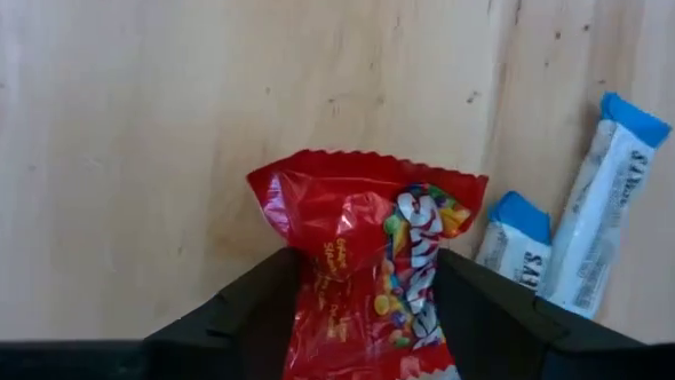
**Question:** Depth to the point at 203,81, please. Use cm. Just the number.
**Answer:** 9.4

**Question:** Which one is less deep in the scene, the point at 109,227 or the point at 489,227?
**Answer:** point at 109,227

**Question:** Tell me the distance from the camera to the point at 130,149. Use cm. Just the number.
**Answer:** 8.9

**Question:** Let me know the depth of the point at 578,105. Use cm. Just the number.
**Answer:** 13.9

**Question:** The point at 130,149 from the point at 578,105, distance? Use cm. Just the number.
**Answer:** 15.0

